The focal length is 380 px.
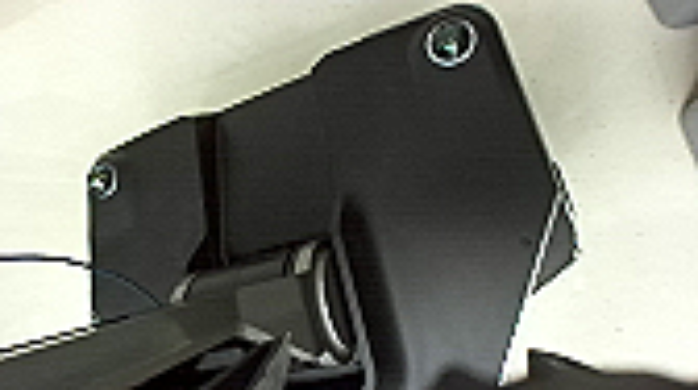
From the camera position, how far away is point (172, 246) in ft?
1.705

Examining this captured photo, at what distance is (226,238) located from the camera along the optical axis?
52.2 centimetres

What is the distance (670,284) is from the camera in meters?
0.567

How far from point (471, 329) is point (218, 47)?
2.656 feet

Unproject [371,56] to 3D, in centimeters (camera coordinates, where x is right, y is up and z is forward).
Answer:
(2.9, 16.9, 45.5)

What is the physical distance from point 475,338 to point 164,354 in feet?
0.924

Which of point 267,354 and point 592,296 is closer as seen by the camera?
point 267,354

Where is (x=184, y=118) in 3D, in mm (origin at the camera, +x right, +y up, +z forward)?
(-242, 114, 558)

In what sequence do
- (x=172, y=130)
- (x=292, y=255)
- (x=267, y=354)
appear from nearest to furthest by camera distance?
(x=267, y=354), (x=292, y=255), (x=172, y=130)

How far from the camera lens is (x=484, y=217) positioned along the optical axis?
39.1cm

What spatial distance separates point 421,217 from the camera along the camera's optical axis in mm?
407

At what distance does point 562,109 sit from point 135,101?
37.34 inches

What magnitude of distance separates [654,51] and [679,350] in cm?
46.4

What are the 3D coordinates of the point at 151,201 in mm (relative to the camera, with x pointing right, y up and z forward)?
(-287, -10, 550)

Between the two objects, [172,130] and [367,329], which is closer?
[367,329]

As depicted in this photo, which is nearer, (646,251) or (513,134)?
(513,134)

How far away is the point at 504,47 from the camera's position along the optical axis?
412 millimetres

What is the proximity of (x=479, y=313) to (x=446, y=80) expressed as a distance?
253 mm

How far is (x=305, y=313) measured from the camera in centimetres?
32.9

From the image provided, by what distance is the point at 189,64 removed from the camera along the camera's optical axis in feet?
2.927

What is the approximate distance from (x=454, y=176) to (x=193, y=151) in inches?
14.37

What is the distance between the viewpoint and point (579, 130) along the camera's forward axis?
618mm

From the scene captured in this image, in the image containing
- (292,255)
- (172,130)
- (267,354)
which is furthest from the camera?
(172,130)
